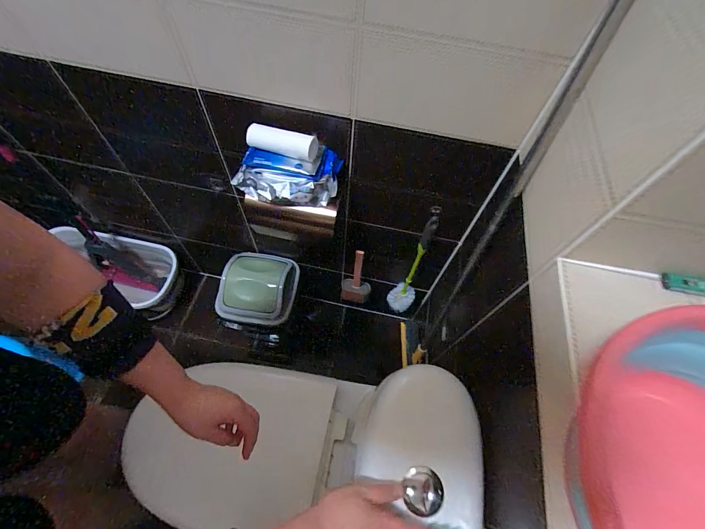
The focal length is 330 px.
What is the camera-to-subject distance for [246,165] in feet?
2.084

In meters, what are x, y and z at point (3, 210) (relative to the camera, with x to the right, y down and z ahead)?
(-0.325, -0.050, 0.304)

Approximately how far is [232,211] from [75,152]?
442mm

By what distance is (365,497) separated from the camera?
15.29 inches

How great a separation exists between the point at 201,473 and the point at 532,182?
0.890m

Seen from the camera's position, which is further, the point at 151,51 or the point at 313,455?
the point at 313,455

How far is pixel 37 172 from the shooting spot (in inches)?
40.67

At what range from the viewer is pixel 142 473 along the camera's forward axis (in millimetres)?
718

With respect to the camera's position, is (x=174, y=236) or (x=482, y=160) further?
(x=174, y=236)

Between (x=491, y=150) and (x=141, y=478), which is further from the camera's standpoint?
(x=141, y=478)

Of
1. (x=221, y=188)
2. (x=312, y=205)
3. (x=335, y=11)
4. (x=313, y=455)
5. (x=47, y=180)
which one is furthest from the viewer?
(x=47, y=180)

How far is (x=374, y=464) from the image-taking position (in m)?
0.452

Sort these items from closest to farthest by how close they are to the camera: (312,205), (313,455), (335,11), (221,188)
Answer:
(335,11)
(312,205)
(313,455)
(221,188)

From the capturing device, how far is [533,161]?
47.8 centimetres

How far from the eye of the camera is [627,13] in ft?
1.156

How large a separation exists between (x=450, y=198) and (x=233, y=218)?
0.684 metres

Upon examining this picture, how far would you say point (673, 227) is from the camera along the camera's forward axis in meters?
0.324

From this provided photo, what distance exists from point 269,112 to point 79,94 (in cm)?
46.6

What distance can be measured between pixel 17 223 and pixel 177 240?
93.0cm

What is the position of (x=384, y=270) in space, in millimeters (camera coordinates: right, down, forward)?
(98, 20, 1011)

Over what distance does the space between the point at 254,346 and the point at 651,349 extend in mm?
1278

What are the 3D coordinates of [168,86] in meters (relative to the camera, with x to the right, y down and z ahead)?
(-0.363, -0.352, 0.647)

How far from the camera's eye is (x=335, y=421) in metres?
0.757
